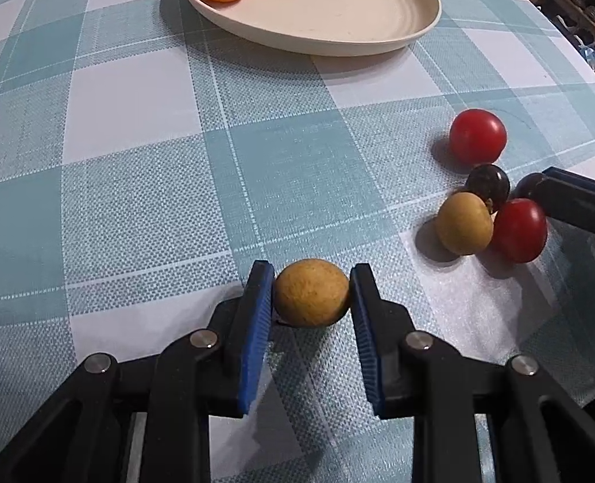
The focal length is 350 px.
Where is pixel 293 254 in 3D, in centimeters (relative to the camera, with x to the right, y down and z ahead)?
(-0.2, 0.6, 15.8)

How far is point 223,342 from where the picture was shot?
3.26 inches

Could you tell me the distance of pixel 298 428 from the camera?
13.1cm

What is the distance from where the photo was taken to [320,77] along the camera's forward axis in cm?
20.1

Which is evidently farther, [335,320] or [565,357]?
[565,357]

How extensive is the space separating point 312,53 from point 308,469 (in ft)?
0.709

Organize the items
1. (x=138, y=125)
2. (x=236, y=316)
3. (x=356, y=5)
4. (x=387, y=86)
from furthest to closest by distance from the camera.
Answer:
(x=356, y=5) > (x=387, y=86) > (x=138, y=125) > (x=236, y=316)

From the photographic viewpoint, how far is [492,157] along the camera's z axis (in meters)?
0.171

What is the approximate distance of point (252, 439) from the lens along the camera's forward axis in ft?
0.415

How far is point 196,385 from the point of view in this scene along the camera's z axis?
69 millimetres

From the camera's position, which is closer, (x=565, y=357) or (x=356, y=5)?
(x=565, y=357)

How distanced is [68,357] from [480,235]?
0.194 metres

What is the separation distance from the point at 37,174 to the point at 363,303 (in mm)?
175

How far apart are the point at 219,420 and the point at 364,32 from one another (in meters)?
0.258

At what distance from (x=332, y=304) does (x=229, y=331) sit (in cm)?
4.1

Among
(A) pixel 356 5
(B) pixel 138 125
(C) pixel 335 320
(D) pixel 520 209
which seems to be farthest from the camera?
(A) pixel 356 5

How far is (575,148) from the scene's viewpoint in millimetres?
218

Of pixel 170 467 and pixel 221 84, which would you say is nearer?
pixel 170 467

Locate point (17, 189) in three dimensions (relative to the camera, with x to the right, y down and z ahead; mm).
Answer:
(-153, -20, 146)

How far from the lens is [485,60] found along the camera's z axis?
241mm

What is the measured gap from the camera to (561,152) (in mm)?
213

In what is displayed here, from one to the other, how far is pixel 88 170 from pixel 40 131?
5.0 centimetres

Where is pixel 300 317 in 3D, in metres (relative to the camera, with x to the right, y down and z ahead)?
(0.001, 0.026, 0.118)
